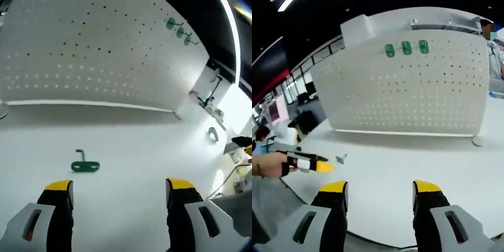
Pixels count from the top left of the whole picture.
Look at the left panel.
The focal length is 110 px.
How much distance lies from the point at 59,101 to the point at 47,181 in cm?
20.0

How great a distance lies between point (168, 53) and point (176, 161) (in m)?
0.32

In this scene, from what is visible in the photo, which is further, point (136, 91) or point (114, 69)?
point (136, 91)

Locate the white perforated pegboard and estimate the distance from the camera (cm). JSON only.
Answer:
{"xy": [91, 57], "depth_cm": 20.6}

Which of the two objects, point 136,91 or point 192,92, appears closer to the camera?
point 136,91

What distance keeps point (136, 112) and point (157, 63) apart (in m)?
0.18

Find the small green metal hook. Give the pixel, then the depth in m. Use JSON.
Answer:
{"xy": [85, 164], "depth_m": 0.149}

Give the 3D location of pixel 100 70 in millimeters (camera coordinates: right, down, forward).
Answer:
(-59, -134, 239)

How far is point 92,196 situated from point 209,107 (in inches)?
144.92

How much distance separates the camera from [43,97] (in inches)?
8.30

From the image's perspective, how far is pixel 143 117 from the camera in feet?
1.19

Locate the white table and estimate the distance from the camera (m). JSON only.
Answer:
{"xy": [148, 151], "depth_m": 0.253}

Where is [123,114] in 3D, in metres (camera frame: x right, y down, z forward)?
(-0.007, -0.033, 0.325)

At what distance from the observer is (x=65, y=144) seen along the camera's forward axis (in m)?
0.18

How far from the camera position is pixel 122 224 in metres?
0.12

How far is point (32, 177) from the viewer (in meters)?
0.11

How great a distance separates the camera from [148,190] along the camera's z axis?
0.18m

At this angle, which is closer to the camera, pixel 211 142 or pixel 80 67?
pixel 80 67

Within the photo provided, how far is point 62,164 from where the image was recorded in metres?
0.15

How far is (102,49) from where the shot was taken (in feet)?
0.66
